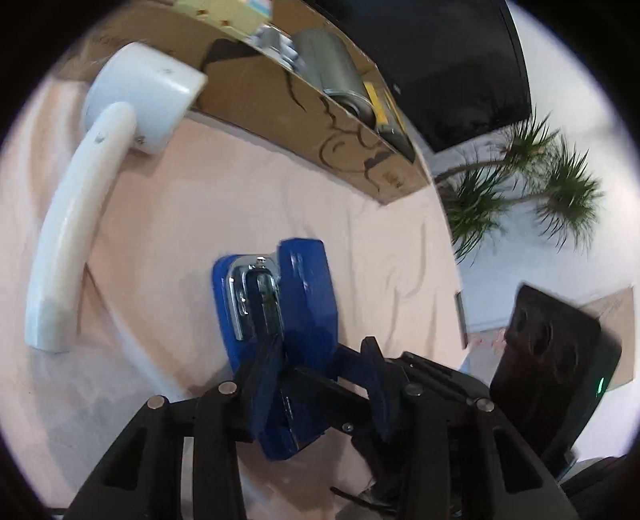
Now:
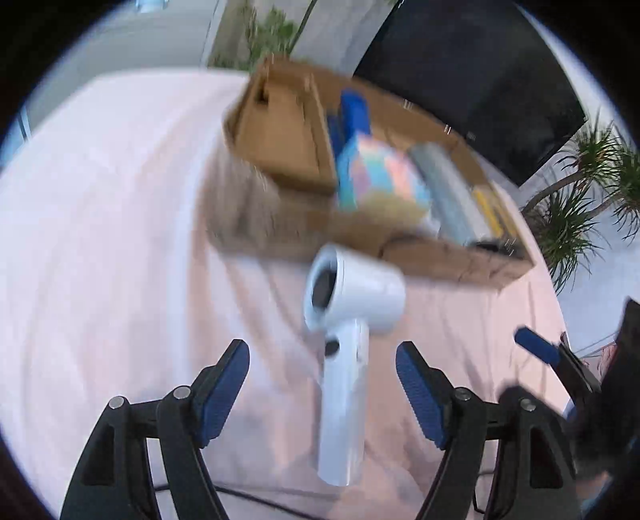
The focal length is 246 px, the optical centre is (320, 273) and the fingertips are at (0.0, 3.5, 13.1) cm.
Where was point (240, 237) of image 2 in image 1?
[72, 59]
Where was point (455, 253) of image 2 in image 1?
[305, 91]
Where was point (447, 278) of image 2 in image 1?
[303, 150]
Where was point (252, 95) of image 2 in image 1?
out of view
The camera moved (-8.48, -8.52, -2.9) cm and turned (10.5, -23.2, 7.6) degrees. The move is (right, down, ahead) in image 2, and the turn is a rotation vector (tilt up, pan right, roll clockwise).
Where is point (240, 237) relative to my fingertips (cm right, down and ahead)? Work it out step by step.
Match in image 1: (72, 59)
Lens distortion: too large to triangulate
Depth ≈ 17.4 cm
Right of the camera ≈ -6.0 cm
Down from the camera ≈ -2.7 cm
Offset = (right, down, depth) − fingertips = (-6.0, -2.7, 17.4) − (0.0, 3.5, 13.1) = (-6.0, -6.2, 4.3) cm
If I closed now, would that point be between the fingertips? no
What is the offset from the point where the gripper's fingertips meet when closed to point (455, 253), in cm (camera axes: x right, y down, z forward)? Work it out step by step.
Match in image 1: (305, 91)
Lens distortion: too large to triangulate
Depth ≈ 20.9 cm
Right of the camera ≈ 12.9 cm
Down from the camera ≈ -1.9 cm
Offset = (right, down, depth) − fingertips = (12.9, -1.9, 20.9) − (0.0, 3.5, 13.1) = (12.9, -5.4, 7.8) cm
If I closed now, would that point be between the fingertips? no
